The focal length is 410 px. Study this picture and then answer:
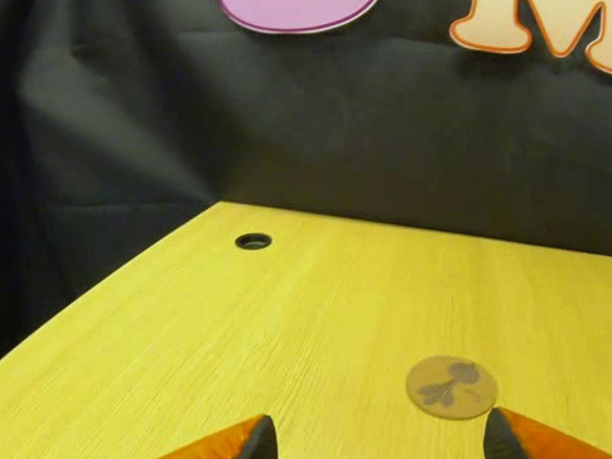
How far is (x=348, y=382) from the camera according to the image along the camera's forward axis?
1.109ft

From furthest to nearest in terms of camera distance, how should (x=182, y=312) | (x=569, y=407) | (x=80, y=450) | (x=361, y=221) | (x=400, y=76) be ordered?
(x=361, y=221) → (x=400, y=76) → (x=182, y=312) → (x=569, y=407) → (x=80, y=450)

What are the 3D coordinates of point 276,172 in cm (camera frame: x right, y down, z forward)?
(-5.0, -10.7, 66.2)

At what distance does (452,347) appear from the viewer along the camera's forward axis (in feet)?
1.238

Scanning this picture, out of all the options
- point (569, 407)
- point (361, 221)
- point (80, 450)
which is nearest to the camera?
point (80, 450)

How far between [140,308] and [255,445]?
1.194 feet

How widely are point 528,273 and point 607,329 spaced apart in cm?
16.1

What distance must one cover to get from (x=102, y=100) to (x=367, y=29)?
47.5 centimetres

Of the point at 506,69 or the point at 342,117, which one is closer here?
the point at 506,69

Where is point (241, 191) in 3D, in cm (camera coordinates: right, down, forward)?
(-11.3, -7.6, 69.6)

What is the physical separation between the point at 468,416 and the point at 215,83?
61.5cm

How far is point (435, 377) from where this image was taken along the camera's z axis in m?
0.336

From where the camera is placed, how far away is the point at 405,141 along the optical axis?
58.6 cm

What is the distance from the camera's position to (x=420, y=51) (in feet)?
1.678

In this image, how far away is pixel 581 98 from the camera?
1.535 feet

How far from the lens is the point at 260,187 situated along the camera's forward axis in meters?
0.684

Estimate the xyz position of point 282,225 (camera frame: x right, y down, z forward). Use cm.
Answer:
(-4.0, -0.8, 66.0)

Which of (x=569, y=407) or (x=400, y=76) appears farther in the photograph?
(x=400, y=76)

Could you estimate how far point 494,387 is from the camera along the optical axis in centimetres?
31.5

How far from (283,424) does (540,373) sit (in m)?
0.253

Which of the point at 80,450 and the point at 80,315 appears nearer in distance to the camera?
the point at 80,450

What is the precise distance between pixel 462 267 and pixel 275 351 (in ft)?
1.005

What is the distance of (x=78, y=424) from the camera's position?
26.8 centimetres
